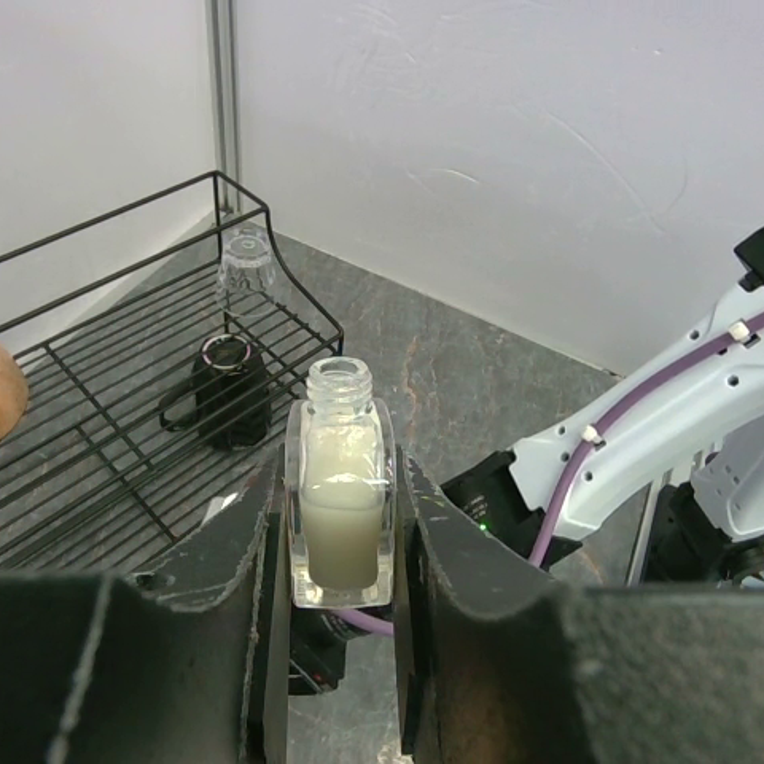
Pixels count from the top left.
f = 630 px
If I poke the rack at [88, 486] on its right side, will it slide toward the centre of the photo?
Answer: No
If you cut the picture in two and binned the half with the part of the rack at [88, 486], which half, left or right, did you bin?
Answer: Left
